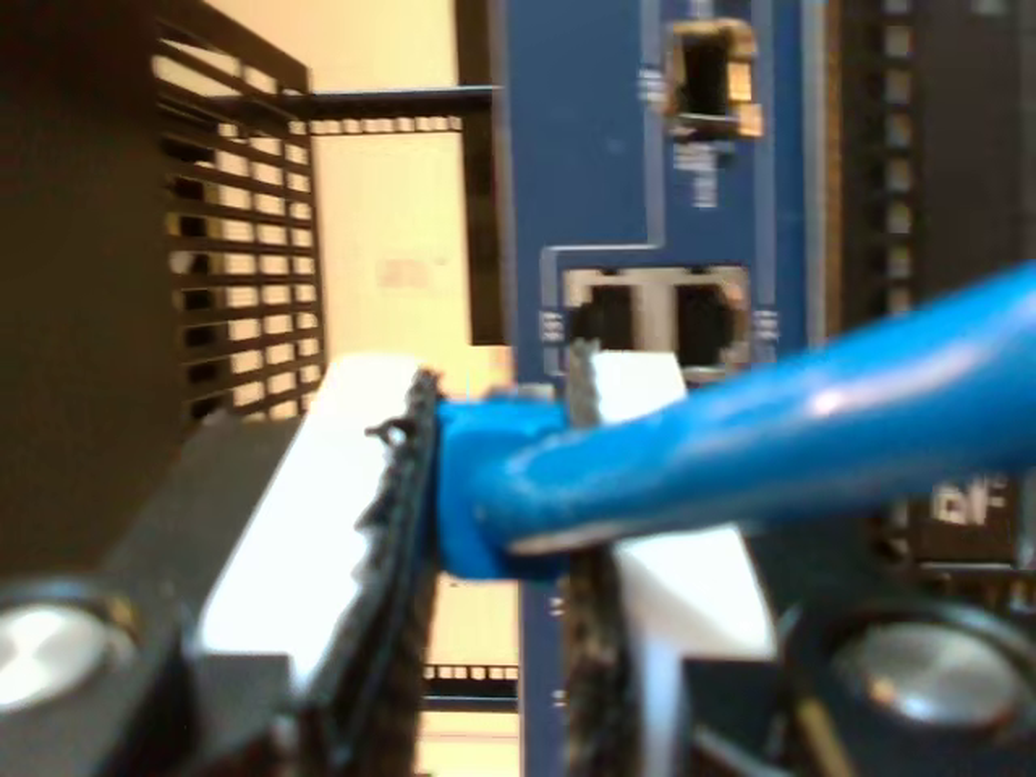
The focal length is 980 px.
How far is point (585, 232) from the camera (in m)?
0.145
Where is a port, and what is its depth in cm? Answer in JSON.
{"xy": [709, 106], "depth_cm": 14.2}
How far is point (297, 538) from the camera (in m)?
0.073
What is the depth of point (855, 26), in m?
0.131
